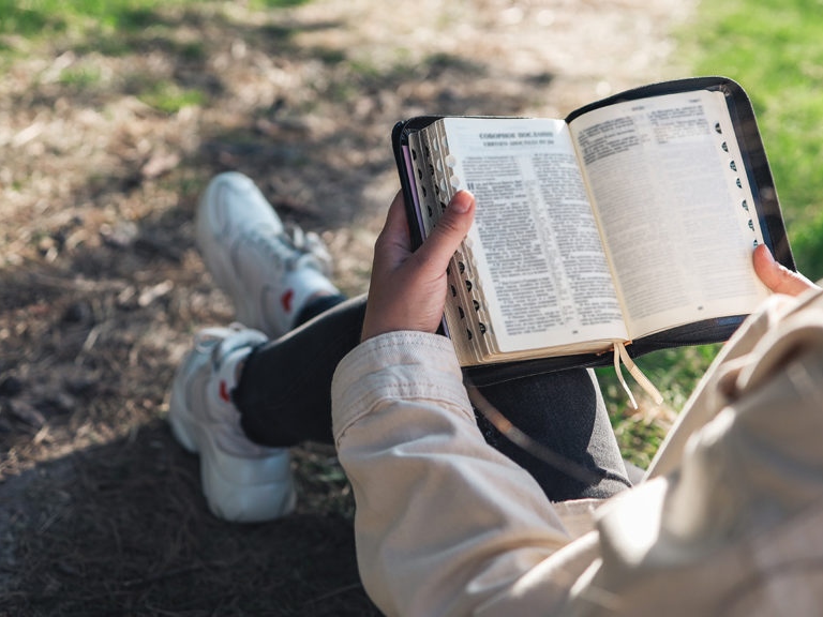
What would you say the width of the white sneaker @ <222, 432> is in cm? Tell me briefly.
Best guess: 10.4 cm.
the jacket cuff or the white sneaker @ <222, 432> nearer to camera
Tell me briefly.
Pretty sure it's the jacket cuff.
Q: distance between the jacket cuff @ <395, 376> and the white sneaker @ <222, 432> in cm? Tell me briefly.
I get 34.0 cm.
